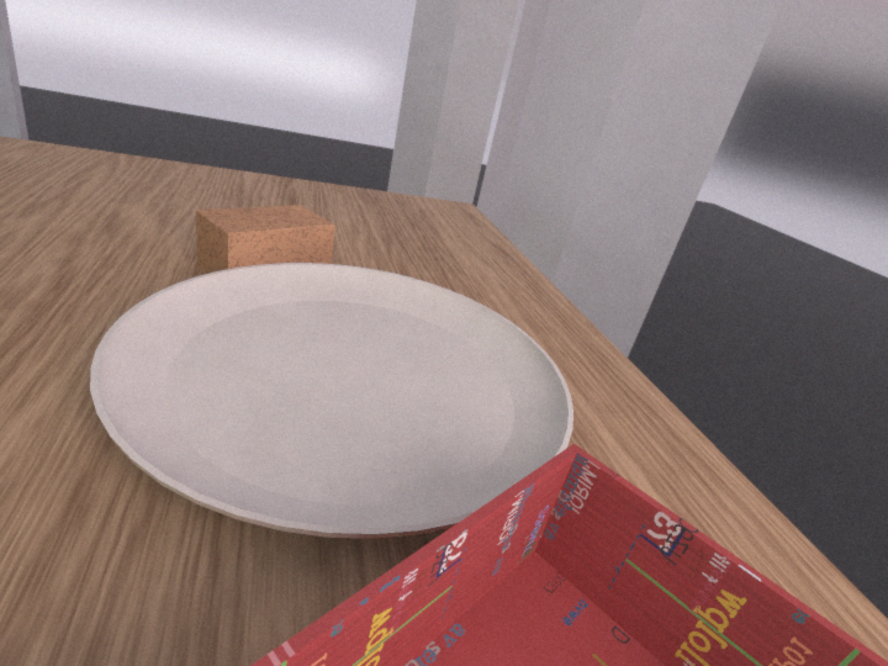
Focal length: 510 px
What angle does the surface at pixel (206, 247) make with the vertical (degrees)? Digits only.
0
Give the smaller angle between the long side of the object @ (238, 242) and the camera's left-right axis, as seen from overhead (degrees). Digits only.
46
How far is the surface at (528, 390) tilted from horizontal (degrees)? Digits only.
23
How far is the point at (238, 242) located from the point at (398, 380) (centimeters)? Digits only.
12.8
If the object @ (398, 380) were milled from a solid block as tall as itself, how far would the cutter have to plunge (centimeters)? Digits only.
1.4
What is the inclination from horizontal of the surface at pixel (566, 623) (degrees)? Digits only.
0
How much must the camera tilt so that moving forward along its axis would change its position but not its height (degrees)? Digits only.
28
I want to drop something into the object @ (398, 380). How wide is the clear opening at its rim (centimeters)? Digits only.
20.5
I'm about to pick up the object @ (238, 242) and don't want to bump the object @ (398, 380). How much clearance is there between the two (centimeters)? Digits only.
0.4
